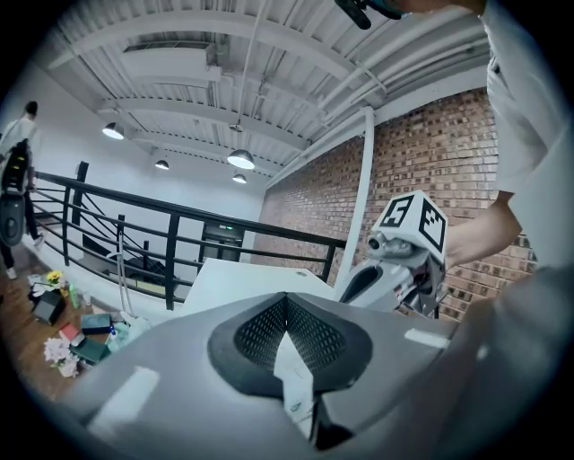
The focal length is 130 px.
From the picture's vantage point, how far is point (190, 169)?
179.90 inches

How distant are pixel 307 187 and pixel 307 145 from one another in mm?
1126

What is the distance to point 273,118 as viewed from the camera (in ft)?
7.541

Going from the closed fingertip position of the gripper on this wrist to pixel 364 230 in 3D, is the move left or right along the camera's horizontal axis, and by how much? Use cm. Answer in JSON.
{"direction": "right", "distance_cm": 76.7}

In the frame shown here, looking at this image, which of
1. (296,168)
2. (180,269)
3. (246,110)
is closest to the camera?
(246,110)

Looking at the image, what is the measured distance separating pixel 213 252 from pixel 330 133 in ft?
21.877

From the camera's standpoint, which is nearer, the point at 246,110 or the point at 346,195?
the point at 346,195

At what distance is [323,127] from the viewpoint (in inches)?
88.60

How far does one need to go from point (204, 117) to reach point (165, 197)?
4.101 meters

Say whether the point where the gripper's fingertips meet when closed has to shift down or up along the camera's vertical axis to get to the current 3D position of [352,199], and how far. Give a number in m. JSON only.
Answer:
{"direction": "up", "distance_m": 0.381}

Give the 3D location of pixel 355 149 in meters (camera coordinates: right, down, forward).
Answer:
(0.896, -1.000, 1.499)

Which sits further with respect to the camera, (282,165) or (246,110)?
(282,165)

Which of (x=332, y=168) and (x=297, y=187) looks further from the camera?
(x=297, y=187)

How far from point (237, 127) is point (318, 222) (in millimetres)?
2109

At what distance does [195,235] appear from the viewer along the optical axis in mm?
5186

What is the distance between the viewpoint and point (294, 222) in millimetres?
2744

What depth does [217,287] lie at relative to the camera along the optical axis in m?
0.409

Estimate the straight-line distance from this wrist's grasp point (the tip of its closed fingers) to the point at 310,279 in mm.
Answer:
634

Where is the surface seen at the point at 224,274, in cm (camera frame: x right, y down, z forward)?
(-25.8, 19.9, 52.7)

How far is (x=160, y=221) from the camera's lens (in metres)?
4.210

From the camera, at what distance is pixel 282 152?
12.046 feet

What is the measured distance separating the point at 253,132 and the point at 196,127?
1.947 meters

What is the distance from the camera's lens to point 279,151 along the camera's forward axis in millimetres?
3665

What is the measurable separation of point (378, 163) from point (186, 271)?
6.431 metres

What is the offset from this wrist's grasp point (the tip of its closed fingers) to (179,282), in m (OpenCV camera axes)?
(-0.872, 0.398, 0.785)

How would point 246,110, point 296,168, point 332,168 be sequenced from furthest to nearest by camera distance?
point 296,168 → point 246,110 → point 332,168

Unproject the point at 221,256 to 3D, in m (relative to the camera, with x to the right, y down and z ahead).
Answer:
(-3.130, 1.436, 6.203)
